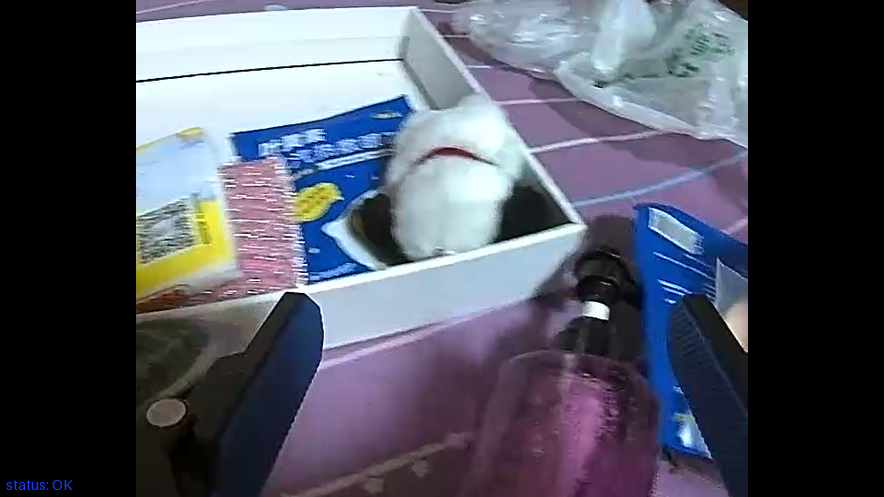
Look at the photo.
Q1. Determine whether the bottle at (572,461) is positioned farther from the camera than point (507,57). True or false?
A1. false

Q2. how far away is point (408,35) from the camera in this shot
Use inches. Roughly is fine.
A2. approx. 13 in

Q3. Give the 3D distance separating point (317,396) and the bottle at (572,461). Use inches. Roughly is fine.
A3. approx. 4 in

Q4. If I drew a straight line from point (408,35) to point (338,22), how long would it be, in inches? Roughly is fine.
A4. approx. 2 in

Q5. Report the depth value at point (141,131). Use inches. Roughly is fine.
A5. approx. 10 in

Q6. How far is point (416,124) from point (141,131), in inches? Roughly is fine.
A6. approx. 6 in

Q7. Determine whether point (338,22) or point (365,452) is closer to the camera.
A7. point (365,452)

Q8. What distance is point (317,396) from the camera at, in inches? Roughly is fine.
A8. approx. 7 in

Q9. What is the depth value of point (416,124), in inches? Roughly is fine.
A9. approx. 9 in

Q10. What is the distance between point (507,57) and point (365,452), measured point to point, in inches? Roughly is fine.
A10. approx. 10 in

